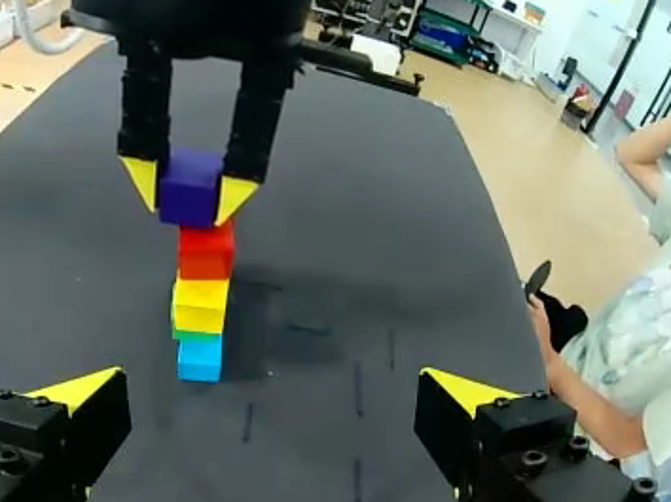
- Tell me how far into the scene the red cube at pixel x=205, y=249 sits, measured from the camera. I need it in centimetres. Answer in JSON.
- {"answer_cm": 22.0}
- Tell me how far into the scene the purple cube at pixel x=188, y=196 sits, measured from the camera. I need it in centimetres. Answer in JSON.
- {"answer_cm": 20.6}
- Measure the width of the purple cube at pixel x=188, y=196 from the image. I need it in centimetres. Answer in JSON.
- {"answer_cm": 3.2}
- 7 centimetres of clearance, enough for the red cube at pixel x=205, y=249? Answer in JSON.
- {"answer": true}
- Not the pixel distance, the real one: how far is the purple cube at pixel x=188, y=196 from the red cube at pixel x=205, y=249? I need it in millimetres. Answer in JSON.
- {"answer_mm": 32}
